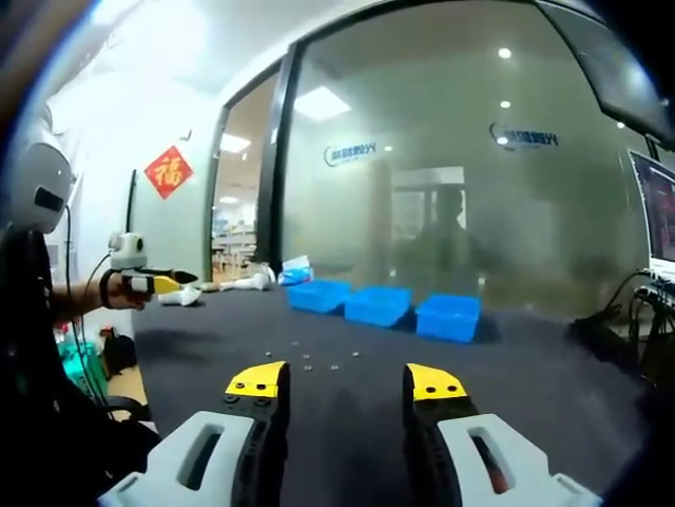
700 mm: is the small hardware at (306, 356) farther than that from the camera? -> no
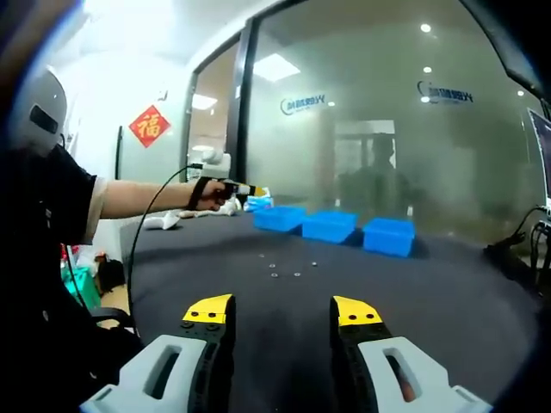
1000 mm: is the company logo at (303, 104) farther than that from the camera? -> no
